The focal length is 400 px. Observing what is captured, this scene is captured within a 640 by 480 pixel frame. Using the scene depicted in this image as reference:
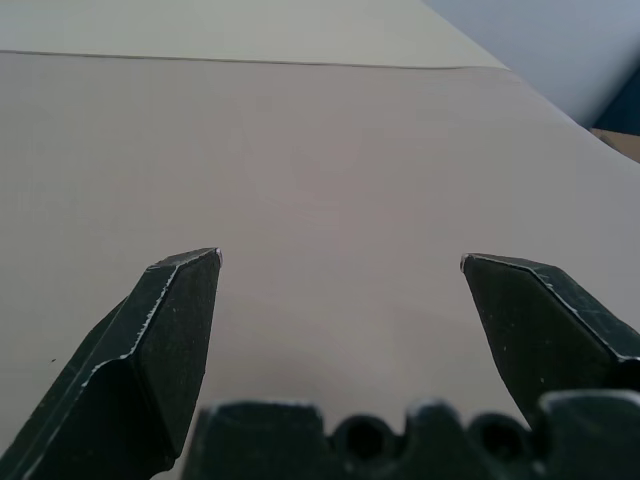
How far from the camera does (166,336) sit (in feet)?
0.216

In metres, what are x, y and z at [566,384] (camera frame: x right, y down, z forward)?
(0.042, 0.025, 0.066)

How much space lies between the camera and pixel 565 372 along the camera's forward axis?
2.59 inches

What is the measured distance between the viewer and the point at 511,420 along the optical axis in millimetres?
55

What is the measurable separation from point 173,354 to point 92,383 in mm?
15

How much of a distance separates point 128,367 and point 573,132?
1.217ft

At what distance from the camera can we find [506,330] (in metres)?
0.083

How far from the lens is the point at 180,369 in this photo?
0.071 metres

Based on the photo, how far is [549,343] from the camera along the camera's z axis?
0.226 feet

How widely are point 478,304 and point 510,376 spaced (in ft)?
0.062

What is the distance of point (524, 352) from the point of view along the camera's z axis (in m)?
0.076

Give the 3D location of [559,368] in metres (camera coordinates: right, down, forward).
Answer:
(0.042, 0.022, 0.067)

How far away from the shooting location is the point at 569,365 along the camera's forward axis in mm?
65

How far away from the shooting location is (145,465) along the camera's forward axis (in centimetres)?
6.3

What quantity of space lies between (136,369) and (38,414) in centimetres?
1.3

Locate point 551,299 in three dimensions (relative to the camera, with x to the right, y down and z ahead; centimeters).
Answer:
(4.2, 1.1, 6.8)
